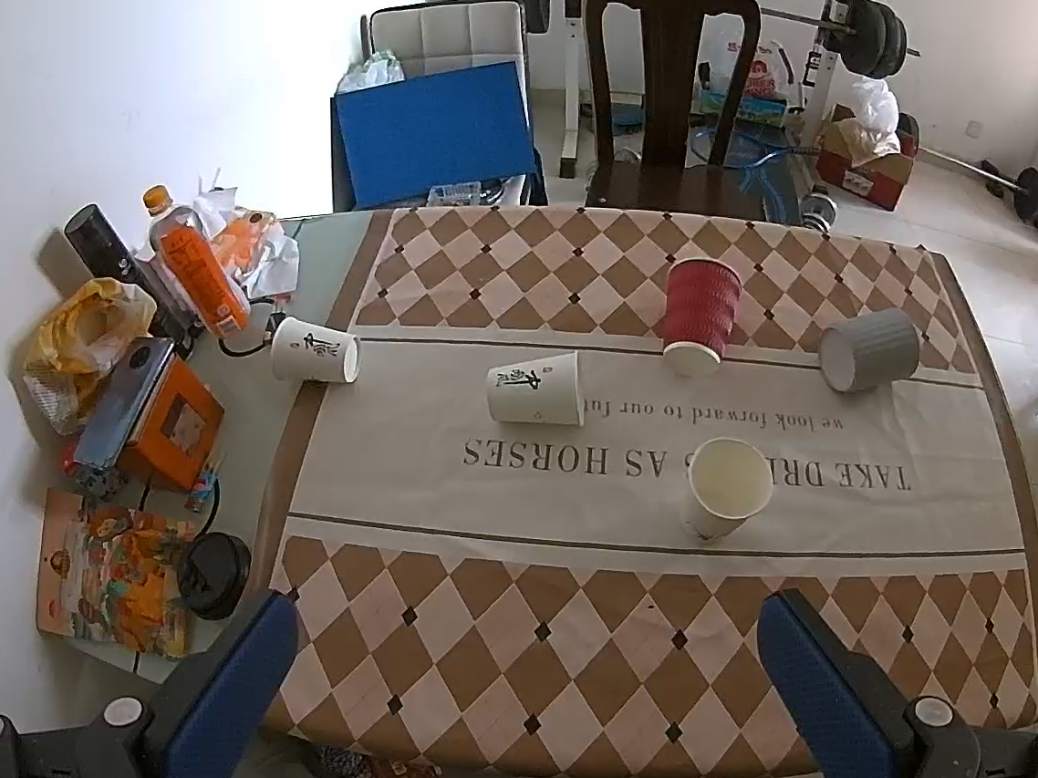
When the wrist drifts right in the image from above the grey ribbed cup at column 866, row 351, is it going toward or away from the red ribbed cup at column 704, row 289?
Away from

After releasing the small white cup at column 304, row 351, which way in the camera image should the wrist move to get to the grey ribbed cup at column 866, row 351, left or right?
Right

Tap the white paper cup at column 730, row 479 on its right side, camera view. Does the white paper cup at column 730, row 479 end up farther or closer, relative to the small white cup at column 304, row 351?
Closer

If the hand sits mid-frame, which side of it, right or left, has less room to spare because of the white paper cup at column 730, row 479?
Right

